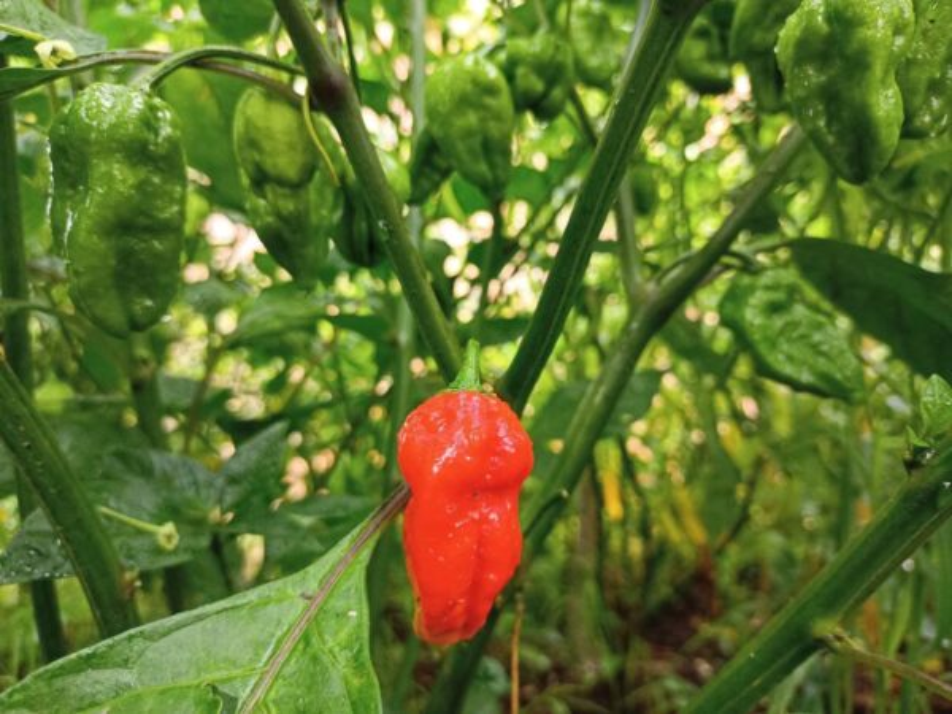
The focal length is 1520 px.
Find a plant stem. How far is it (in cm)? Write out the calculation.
Position in the image: (606, 405)
Edges: (426, 710), (797, 129)
Size in pixels = sqrt((797 - 426)**2 + (710 - 129)**2) = 689 px
Physical size ~ 19.6 cm
Distance from the camera = focal length * physical size / size in pixels = 1520 * 19.6 / 689 = 43.2 cm
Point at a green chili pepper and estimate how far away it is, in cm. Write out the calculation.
Position in the image: (119, 205)
Edges: (113, 84), (126, 332)
Size in pixels = sqrt((126 - 113)**2 + (332 - 84)**2) = 248 px
Physical size ~ 5.8 cm
Distance from the camera = focal length * physical size / size in pixels = 1520 * 5.8 / 248 = 35.5 cm
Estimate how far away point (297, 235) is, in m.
0.400
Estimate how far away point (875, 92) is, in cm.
33.2
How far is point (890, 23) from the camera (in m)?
0.327
